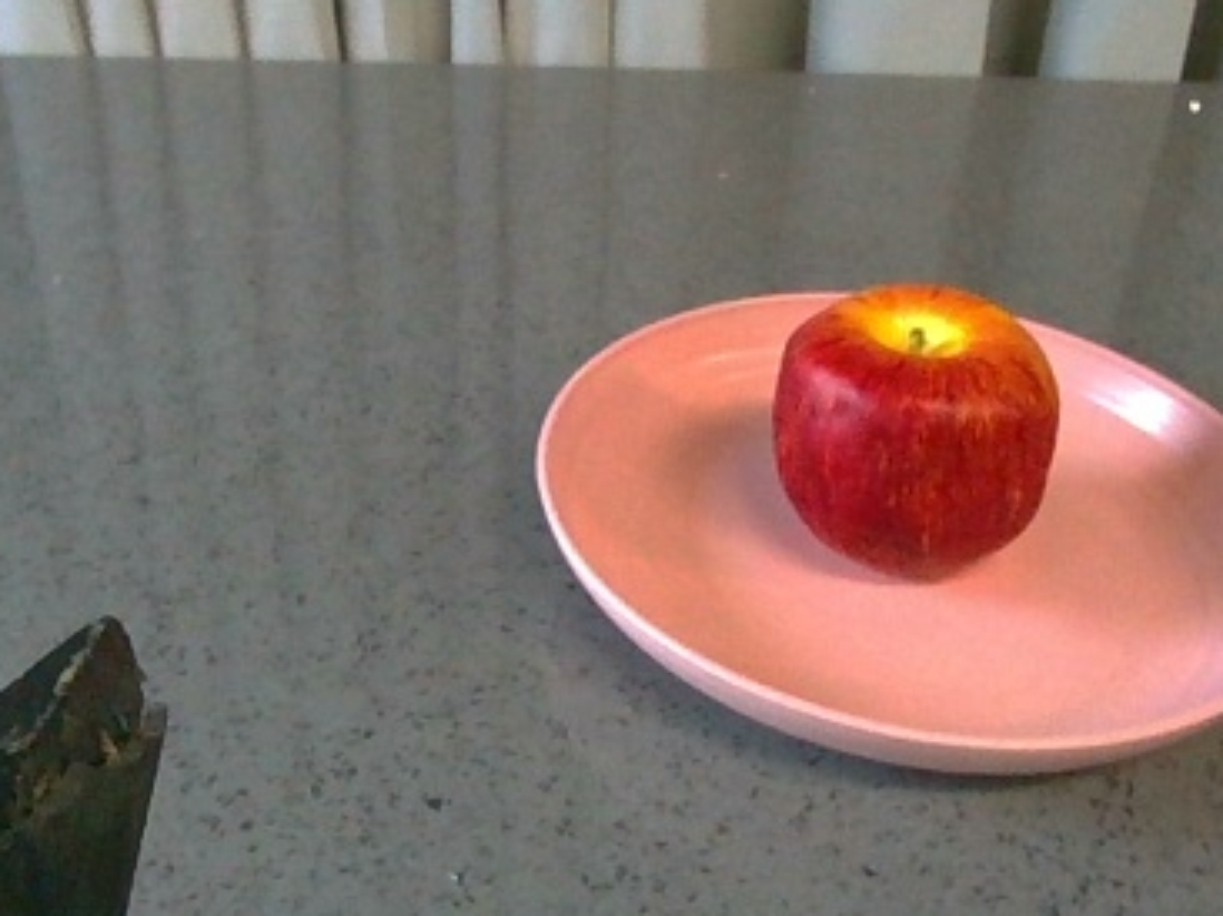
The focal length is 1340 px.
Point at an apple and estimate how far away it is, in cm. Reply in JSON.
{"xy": [917, 406], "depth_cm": 31.1}
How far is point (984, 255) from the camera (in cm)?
53.3
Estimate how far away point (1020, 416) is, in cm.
31.3
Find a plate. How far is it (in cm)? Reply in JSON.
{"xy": [1111, 630], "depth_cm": 33.1}
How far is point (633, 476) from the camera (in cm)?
37.6
